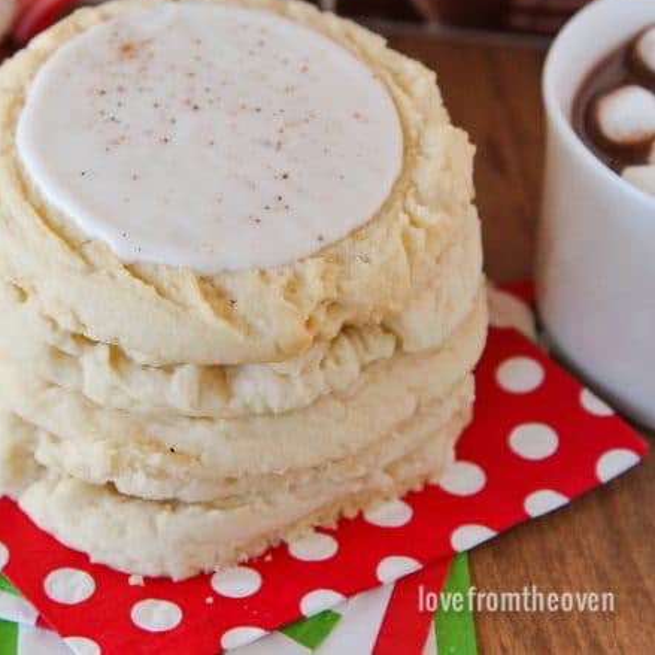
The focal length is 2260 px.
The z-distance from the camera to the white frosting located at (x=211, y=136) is 38 centimetres.
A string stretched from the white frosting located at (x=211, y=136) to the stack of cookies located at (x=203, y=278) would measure 3 centimetres.
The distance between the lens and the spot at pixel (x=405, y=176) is 38 centimetres.
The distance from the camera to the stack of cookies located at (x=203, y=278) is 36 centimetres.
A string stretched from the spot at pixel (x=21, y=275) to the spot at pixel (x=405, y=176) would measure 7 centimetres.
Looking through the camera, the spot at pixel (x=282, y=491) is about 37 centimetres away.
